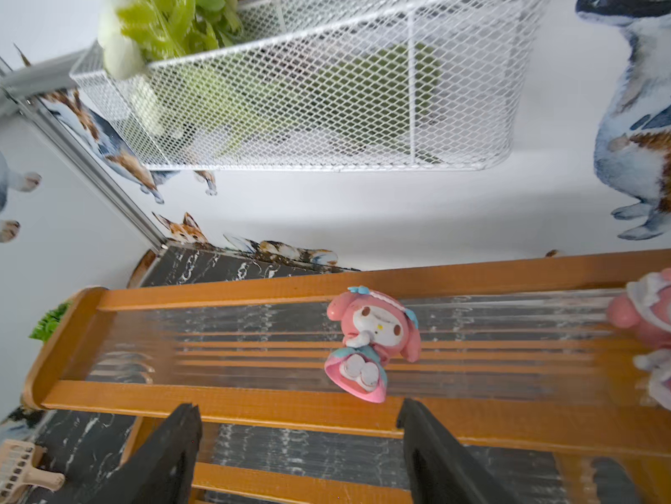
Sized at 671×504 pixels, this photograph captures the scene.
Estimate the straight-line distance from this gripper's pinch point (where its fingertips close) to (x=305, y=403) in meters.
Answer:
0.095

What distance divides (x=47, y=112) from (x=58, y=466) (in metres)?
0.630

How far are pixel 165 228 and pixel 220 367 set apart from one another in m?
0.676

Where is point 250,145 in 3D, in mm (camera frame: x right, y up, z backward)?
(-82, 95, -263)

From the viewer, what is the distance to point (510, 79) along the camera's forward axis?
0.189 meters

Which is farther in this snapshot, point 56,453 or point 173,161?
point 56,453

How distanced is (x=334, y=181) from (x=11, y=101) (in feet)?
1.974

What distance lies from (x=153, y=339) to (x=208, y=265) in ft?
1.548

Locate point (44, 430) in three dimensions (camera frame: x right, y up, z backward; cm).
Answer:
(-58.3, -33.4, -49.0)

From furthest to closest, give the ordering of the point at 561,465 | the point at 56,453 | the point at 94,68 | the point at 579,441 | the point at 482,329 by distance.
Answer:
the point at 56,453, the point at 561,465, the point at 94,68, the point at 482,329, the point at 579,441

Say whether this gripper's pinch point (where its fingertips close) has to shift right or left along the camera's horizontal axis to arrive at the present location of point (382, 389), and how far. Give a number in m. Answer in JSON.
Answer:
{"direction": "right", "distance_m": 0.037}

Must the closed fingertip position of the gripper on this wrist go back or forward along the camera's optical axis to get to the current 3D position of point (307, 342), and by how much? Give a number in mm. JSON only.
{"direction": "forward", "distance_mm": 114}

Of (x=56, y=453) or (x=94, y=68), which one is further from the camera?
(x=56, y=453)

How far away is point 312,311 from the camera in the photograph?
222 mm

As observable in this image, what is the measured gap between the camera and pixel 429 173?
0.392 metres

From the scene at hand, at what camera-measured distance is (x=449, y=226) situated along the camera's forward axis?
451 mm

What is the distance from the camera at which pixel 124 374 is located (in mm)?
213

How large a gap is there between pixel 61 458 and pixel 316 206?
2.097 ft

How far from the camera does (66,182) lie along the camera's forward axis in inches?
21.58

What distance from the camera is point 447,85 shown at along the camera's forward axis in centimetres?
19.1

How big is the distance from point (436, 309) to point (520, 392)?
0.060 m

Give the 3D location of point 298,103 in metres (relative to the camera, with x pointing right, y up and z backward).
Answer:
(-0.030, 0.107, -0.217)

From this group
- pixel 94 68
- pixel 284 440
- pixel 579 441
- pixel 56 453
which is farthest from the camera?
pixel 56 453

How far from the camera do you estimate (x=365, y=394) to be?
0.523 ft

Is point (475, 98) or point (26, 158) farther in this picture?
point (26, 158)

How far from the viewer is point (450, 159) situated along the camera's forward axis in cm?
22.5

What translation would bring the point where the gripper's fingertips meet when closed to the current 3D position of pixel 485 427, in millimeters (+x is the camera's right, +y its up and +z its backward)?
(90, -35, -66)
